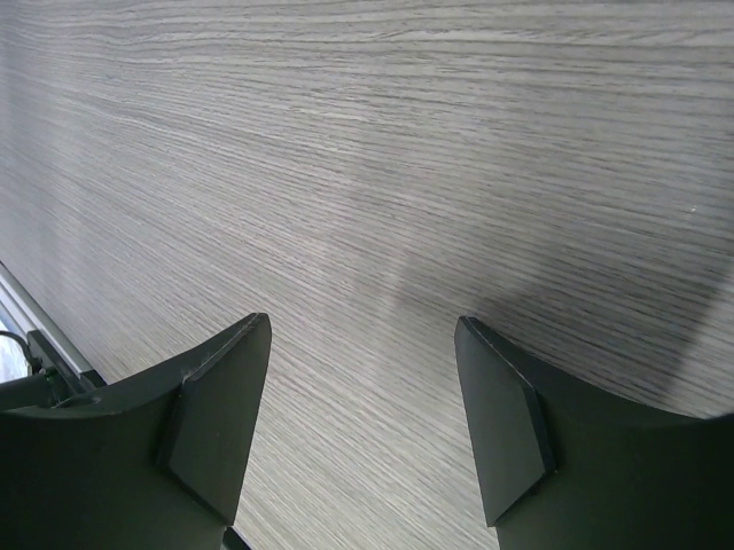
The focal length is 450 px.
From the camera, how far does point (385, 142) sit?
0.16m

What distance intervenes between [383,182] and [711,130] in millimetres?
98

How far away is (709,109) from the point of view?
0.10 metres

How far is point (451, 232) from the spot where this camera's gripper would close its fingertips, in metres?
0.04

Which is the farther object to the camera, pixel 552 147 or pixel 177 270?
pixel 177 270

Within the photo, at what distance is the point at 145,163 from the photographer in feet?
0.93

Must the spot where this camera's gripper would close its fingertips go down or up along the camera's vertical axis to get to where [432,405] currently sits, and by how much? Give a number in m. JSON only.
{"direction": "down", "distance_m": 0.031}

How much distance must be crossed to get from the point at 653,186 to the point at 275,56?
15.7 cm

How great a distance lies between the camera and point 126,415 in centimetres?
6.5

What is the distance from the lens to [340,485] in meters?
0.21

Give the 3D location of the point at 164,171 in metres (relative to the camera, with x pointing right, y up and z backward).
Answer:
(-0.123, 0.062, -0.270)

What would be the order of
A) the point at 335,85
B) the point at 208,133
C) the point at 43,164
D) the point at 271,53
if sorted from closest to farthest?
1. the point at 335,85
2. the point at 271,53
3. the point at 208,133
4. the point at 43,164

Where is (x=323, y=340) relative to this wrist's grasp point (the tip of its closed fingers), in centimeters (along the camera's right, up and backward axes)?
(-1.7, -1.2, -5.0)

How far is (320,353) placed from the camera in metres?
0.20

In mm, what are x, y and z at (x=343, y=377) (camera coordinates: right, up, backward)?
(-11, -45, -195)

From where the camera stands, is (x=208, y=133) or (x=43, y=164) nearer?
(x=208, y=133)

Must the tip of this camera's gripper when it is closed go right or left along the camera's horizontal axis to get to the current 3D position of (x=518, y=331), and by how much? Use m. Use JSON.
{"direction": "right", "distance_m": 0.050}

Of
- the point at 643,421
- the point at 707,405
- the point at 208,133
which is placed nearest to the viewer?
the point at 643,421

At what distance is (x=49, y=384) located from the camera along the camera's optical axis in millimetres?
427

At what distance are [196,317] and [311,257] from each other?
0.11 m

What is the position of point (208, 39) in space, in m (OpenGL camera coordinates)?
(-0.081, 0.118, -0.224)

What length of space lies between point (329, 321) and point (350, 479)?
0.238ft

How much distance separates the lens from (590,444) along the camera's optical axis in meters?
0.06

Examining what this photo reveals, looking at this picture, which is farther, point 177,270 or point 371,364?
point 177,270

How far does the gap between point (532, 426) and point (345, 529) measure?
16.2cm

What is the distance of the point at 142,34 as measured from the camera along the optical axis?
0.867ft

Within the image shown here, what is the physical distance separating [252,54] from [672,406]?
0.684 ft
